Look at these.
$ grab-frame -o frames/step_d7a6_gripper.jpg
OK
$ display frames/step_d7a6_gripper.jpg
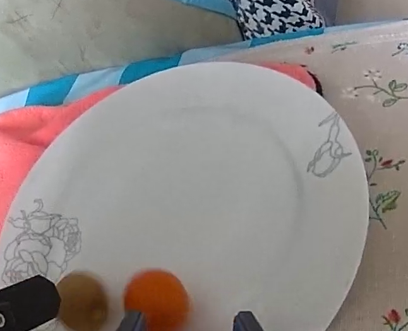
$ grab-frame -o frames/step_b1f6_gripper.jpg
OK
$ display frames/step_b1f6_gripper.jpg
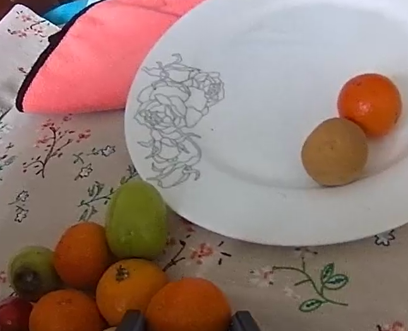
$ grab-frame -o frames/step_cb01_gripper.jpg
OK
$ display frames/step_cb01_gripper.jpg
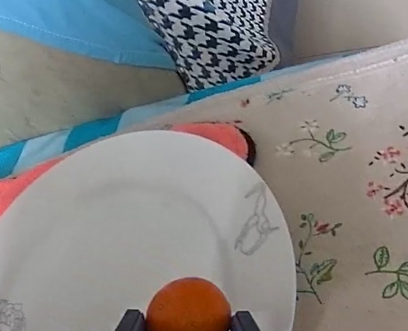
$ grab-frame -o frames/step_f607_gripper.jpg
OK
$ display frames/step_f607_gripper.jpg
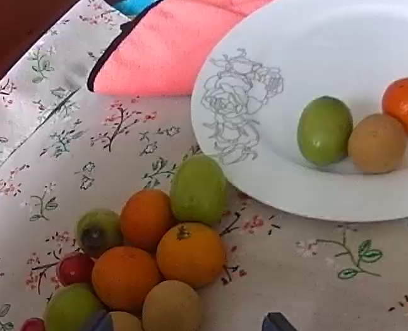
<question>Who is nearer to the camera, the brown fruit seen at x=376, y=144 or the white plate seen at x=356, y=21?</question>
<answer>The brown fruit.</answer>
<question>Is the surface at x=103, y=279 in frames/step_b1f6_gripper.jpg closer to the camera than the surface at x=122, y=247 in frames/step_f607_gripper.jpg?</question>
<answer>Yes.</answer>
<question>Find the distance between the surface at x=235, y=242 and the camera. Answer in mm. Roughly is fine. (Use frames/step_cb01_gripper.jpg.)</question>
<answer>~212 mm.</answer>
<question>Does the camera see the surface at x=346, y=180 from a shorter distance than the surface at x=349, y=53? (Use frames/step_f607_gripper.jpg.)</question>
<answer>Yes.</answer>
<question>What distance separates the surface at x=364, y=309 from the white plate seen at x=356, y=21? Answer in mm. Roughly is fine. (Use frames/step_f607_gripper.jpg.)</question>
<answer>~203 mm.</answer>
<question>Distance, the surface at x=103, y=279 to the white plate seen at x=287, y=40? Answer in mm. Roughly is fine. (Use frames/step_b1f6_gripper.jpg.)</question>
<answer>~175 mm.</answer>
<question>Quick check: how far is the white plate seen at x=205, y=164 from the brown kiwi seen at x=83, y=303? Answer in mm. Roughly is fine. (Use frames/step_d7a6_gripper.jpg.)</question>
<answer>~98 mm.</answer>
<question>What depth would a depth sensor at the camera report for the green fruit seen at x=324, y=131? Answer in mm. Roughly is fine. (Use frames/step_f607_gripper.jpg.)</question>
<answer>~221 mm.</answer>
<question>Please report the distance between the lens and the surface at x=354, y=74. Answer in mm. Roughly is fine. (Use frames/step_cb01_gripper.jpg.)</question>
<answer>~273 mm.</answer>
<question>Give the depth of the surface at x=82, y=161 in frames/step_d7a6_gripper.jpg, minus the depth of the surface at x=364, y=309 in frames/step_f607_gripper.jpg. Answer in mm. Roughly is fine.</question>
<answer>105 mm.</answer>
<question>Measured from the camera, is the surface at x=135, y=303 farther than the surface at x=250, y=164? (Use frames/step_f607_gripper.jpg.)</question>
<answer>No.</answer>
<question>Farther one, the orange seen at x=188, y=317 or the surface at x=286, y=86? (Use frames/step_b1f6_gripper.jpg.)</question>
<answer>The surface at x=286, y=86.</answer>
